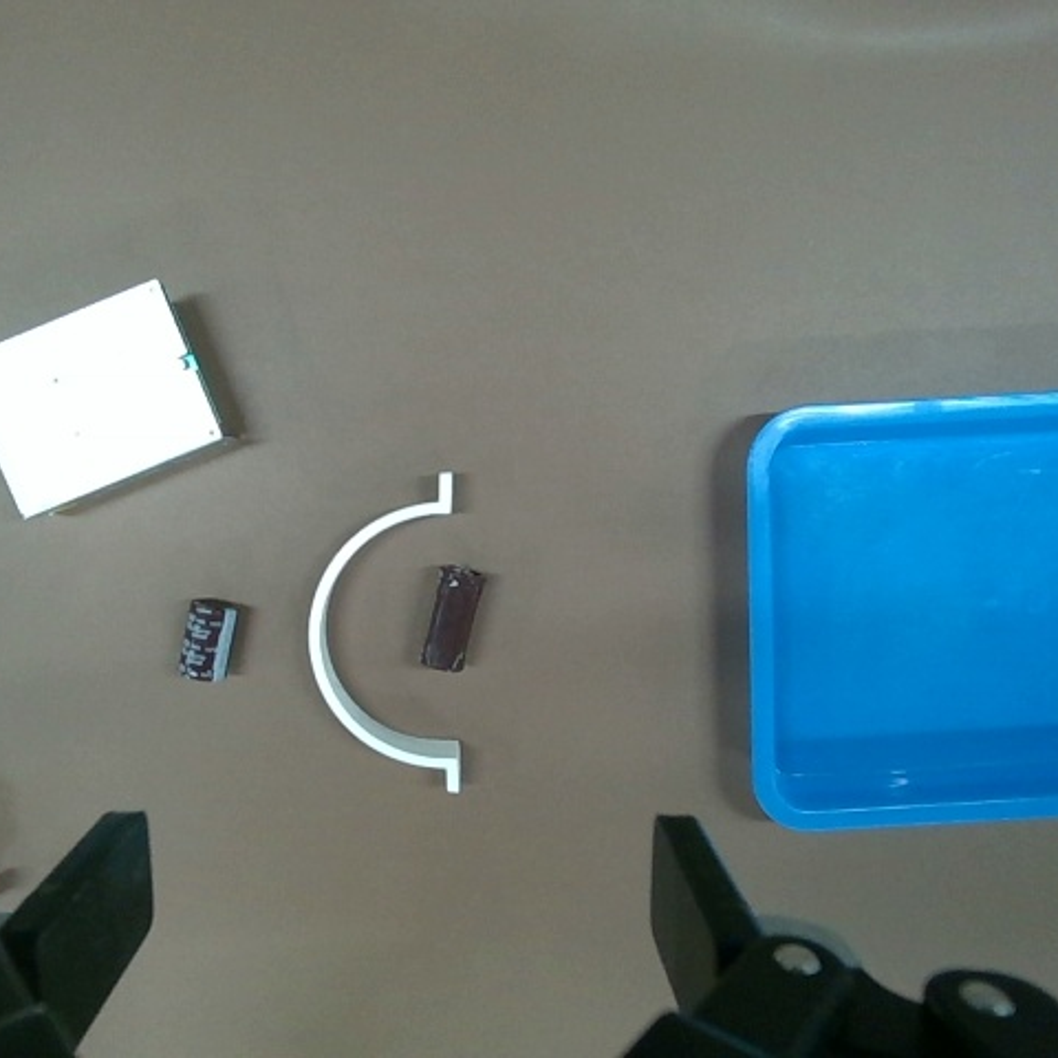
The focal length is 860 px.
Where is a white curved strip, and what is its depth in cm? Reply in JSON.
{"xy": [439, 754], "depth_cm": 53.7}
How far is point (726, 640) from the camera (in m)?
0.547
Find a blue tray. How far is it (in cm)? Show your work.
Pixel: (955, 549)
Edges: (949, 400), (956, 821)
Size in the image = √((956 - 949)² + (821 - 400)²) = 421 px
Actual size ≈ 26.0 cm
Distance = focal length × actual size / size in the image = 860 × 26.0 / 421 = 53.1 cm
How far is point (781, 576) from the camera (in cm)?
54.1
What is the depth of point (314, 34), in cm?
51.1
